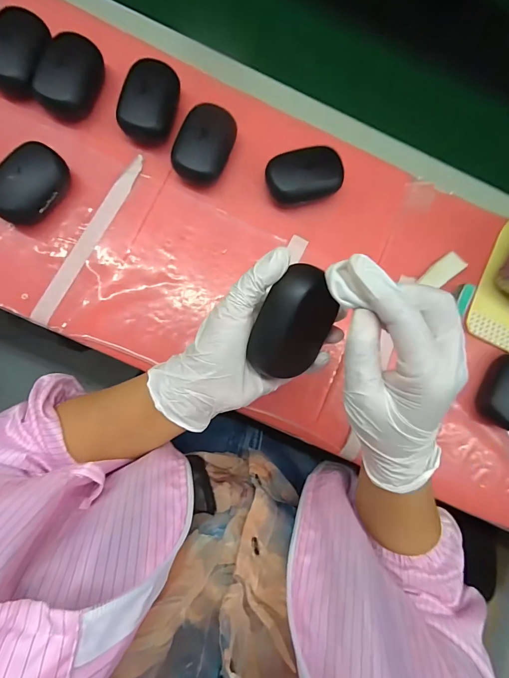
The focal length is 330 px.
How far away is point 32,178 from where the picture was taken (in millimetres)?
331

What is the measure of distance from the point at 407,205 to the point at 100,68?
386 millimetres

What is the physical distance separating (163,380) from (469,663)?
30.0 centimetres

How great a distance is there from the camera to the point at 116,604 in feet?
0.442

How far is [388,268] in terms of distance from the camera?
1.284 feet

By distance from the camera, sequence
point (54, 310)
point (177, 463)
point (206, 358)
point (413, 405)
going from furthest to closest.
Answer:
point (54, 310), point (177, 463), point (206, 358), point (413, 405)

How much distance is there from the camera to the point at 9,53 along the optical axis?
0.339 m

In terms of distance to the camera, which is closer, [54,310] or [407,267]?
[54,310]

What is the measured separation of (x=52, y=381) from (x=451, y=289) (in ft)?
1.437

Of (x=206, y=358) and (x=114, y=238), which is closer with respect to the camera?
(x=206, y=358)

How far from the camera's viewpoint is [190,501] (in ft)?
0.732

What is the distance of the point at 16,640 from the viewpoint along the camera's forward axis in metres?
0.118

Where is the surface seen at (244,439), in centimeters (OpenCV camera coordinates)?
(-1.3, 12.6, 41.1)

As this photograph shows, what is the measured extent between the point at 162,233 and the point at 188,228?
3.0 centimetres

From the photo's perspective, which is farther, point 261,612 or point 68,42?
point 68,42

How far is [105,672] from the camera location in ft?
0.414

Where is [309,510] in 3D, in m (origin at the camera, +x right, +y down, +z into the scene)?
(0.046, 0.144, 0.277)

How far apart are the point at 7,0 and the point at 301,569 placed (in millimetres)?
621

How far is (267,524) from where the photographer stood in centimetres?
24.8

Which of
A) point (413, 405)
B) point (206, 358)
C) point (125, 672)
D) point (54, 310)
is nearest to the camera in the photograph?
point (125, 672)

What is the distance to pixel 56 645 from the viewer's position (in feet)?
0.387

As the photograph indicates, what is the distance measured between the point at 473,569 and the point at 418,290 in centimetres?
57.0

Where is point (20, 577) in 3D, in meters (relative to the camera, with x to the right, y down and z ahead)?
(-0.119, 0.121, 0.167)
